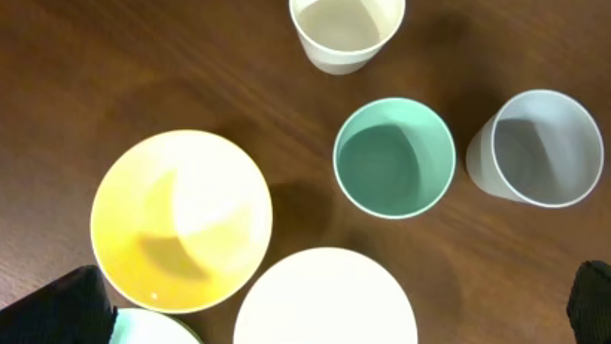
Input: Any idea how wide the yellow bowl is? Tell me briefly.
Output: Maybe 11.9 cm.
